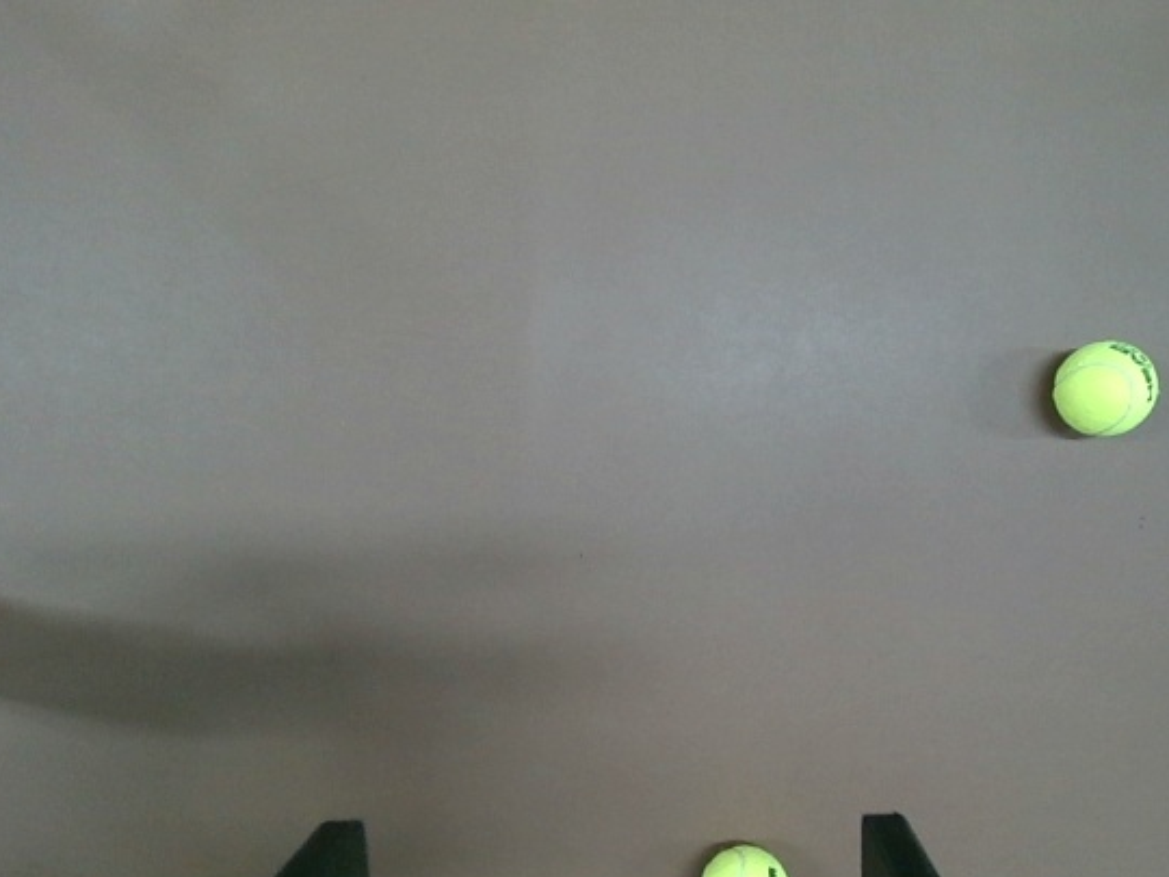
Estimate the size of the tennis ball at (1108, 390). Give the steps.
True size ≈ 6.5 cm
Endpoints: (1072, 354), (1139, 421)
Size in the image = √((1139 − 1072)² + (421 − 354)²) = 95 px
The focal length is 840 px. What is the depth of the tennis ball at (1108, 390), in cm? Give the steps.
Distance = focal length × true size / size in the image = 840 × 6.5 / 95 = 57.5 cm
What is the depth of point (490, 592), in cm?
62.7
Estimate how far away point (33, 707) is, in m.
0.626
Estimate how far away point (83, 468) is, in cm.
60.5
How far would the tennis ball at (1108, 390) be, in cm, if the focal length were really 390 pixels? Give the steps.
Distance = focal length × true size / size in the image = 390 × 6.5 / 95 = 26.7 cm
